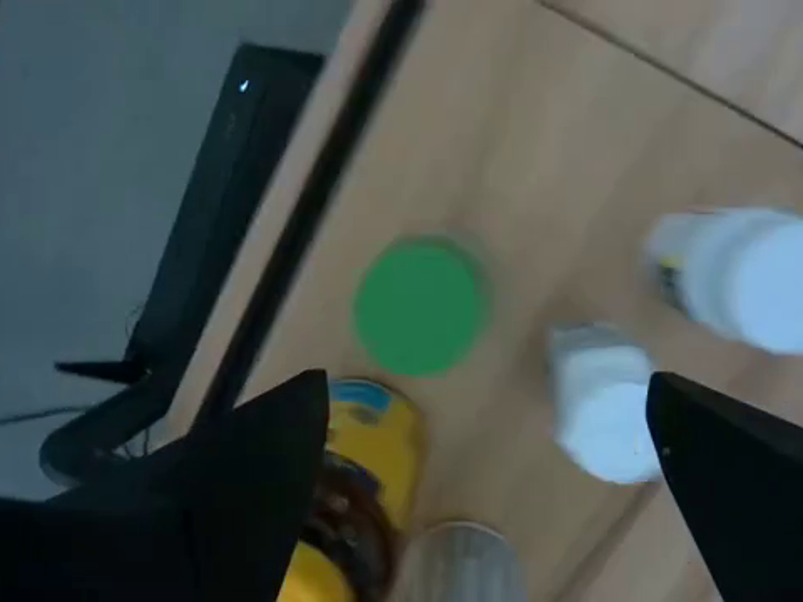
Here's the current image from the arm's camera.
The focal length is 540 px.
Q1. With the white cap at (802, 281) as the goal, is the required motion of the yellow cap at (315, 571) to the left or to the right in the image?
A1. Right

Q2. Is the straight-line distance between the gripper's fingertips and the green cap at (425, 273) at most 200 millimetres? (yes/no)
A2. Yes

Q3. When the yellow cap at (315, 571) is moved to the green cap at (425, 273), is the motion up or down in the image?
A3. Up

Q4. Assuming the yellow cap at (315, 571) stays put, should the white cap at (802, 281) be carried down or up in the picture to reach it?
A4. Down

